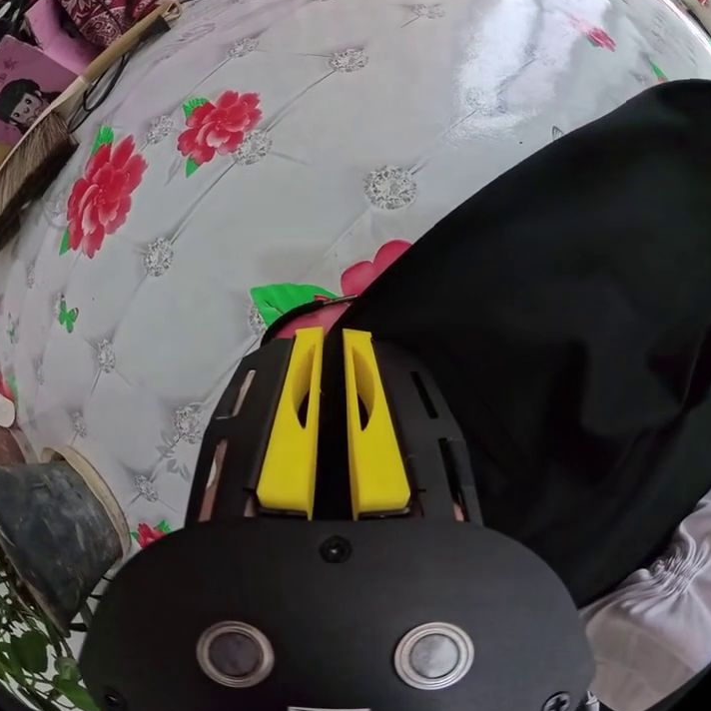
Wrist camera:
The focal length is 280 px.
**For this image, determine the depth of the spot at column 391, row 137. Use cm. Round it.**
It's 18 centimetres away.

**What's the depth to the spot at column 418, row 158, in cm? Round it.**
I'd estimate 18 centimetres.

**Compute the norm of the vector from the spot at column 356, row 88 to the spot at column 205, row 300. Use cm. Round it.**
Best guess: 23 centimetres.

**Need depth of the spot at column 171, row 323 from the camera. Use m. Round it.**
Close to 0.22 metres.

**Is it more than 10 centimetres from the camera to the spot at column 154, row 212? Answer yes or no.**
yes

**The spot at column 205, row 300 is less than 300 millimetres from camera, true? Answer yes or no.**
yes

